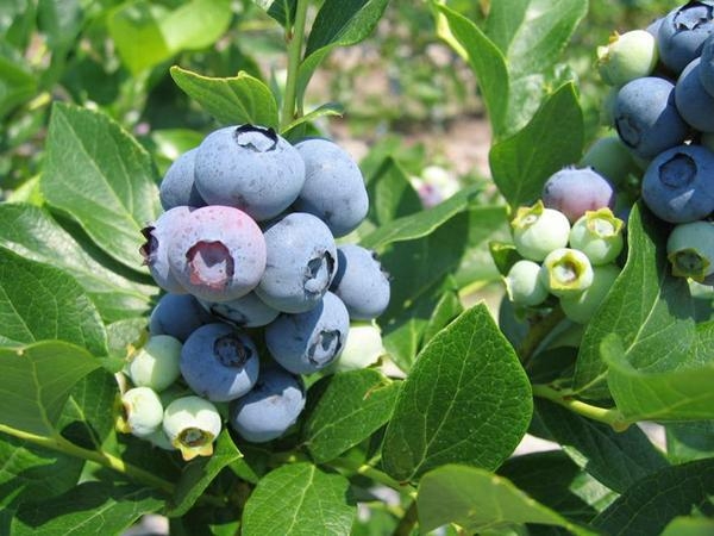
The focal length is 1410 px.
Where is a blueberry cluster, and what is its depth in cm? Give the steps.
Position in the image: (248, 287)
Edge pixels: (186, 456), (305, 139)
Size in pixels = sqrt((305 - 186)**2 + (456 - 139)**2) = 339 px
Physical size ~ 5.2 cm
Depth = focal length * physical size / size in pixels = 1410 * 5.2 / 339 = 21.6 cm
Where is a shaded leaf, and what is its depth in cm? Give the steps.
Position in the image: (459, 402)
Edge pixels: (407, 479), (502, 336)
Size in pixels = sqrt((502 - 407)**2 + (479 - 336)**2) = 172 px
Physical size ~ 2.7 cm
Depth = focal length * physical size / size in pixels = 1410 * 2.7 / 172 = 22.1 cm
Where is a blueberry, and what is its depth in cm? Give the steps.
Position in the image: (249, 170)
Edge pixels: (196, 156), (301, 185)
Size in pixels = sqrt((301 - 196)**2 + (185 - 156)**2) = 109 px
Physical size ~ 1.6 cm
Depth = focal length * physical size / size in pixels = 1410 * 1.6 / 109 = 20.7 cm
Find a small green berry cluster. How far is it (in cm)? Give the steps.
Position in the image: (564, 259)
Edge pixels: (505, 276), (622, 244)
Size in pixels = sqrt((622 - 505)**2 + (276 - 244)**2) = 121 px
Physical size ~ 2.1 cm
Depth = focal length * physical size / size in pixels = 1410 * 2.1 / 121 = 24.5 cm
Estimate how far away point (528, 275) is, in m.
0.240
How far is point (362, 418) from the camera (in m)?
0.232
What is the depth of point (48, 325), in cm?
23.1
